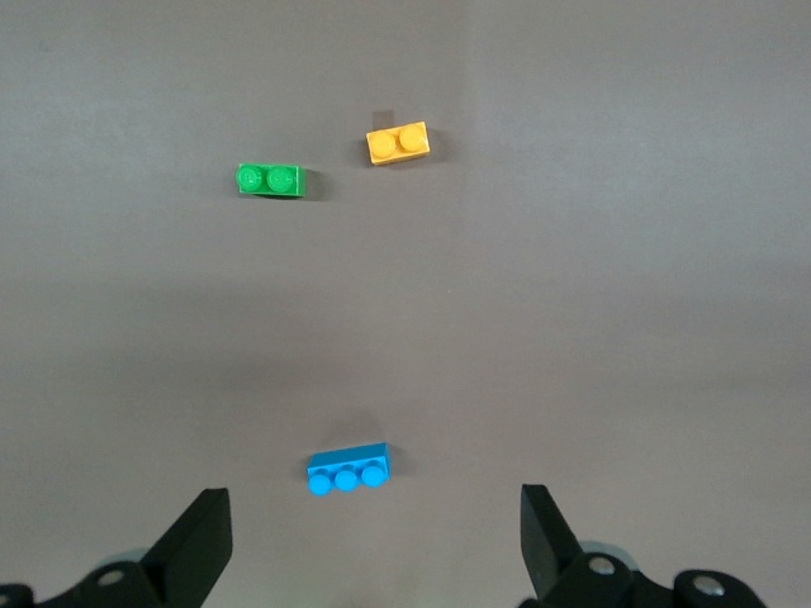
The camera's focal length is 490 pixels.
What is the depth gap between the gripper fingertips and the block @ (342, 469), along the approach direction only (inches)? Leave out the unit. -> 16.1
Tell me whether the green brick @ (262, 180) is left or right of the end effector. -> left
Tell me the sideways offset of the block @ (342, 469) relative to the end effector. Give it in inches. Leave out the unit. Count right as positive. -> -2.8
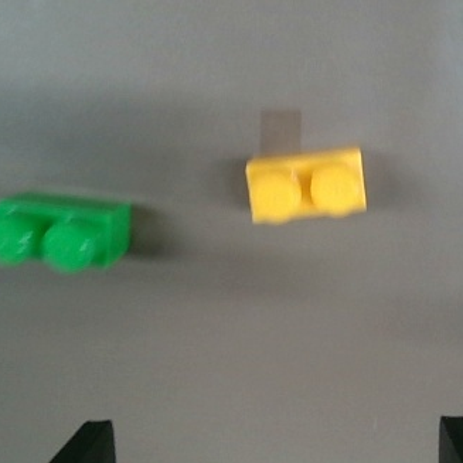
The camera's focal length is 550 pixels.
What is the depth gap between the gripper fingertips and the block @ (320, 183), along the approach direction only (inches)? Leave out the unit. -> 5.7
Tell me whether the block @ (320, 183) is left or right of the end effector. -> right
